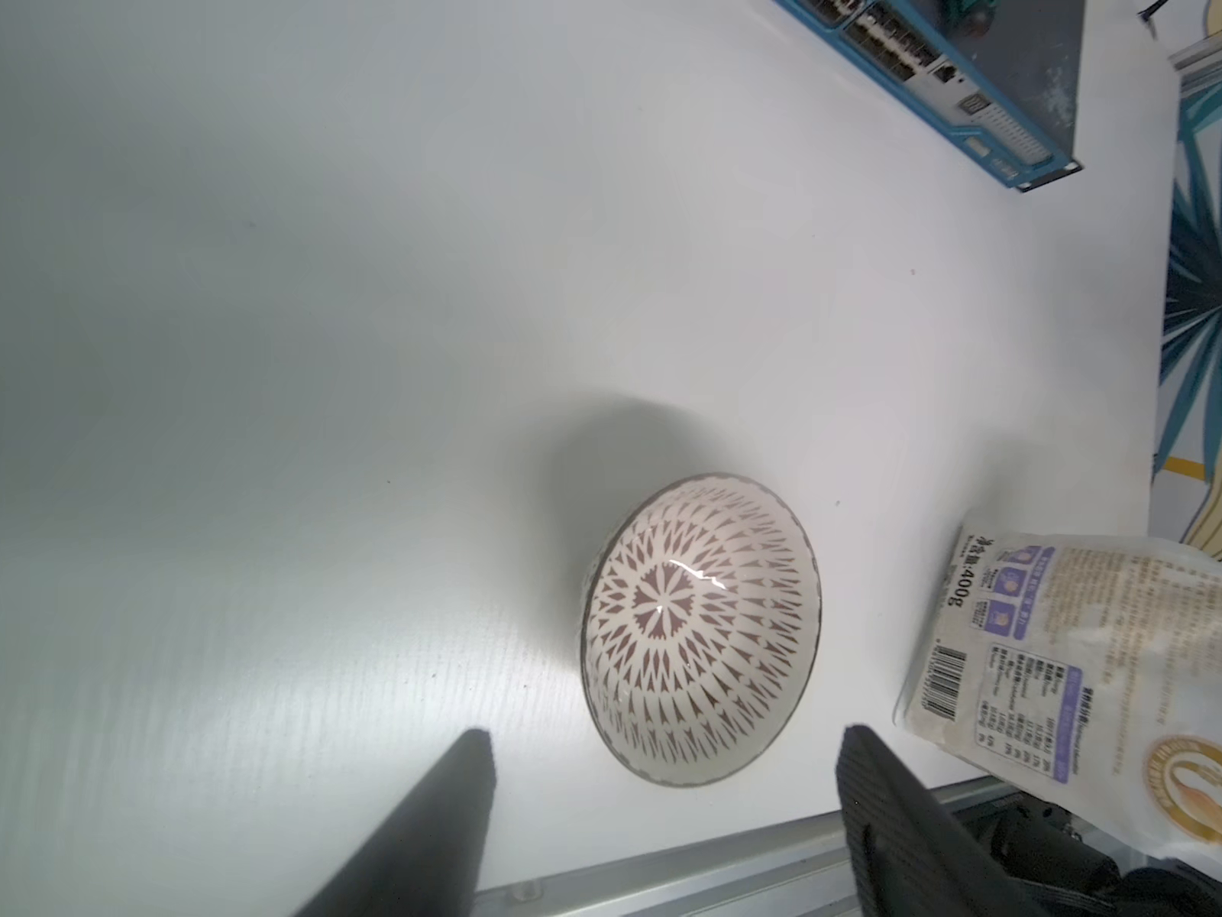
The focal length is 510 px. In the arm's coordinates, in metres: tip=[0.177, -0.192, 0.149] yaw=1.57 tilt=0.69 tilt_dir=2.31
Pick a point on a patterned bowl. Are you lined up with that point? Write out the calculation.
Patterned bowl: at (703, 609)
Where the gripper would land if it went straight down: (487, 578)
Error right in the picture ≈ 0.097 m
Error up in the picture ≈ -0.023 m
Picture right, in the arm's axes = (cos(yaw), sin(yaw)) = (cos(1.57), sin(1.57)) = (0.001, 1.000)
Picture up, in the arm's axes = (-sin(yaw), cos(yaw)) = (-1.000, 0.001)
Move = error right × picture right + error up × picture up = 0.097 × (0.001, 1.000) + (-0.023) × (-1.000, 0.001) = (0.023, 0.097) m
Target = tip + move = (0.177, -0.192) + (0.023, 0.097) = (0.200, -0.095) m
Distance to move = √(0.023² + 0.097²) = 0.100 m
Lined up (within 0.02 m)? 0.100 ≥ 0.02, so no
